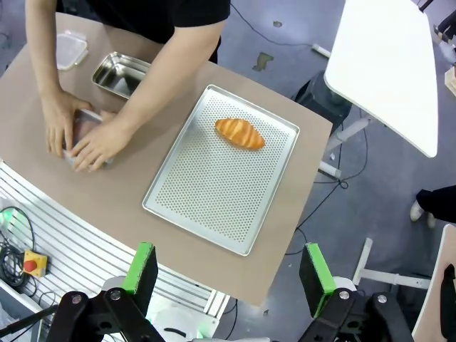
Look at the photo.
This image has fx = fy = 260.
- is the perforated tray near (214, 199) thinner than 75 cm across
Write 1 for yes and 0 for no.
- 1
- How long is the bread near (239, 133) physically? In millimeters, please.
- Estimated 128 mm.
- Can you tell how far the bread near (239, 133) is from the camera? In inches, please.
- That's 26.7 in.
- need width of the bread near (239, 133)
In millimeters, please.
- It measures about 75 mm.
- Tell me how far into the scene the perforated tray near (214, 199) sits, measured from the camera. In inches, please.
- The perforated tray near (214, 199) sits about 26.7 in away.
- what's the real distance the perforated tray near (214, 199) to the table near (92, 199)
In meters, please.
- 0.336 m
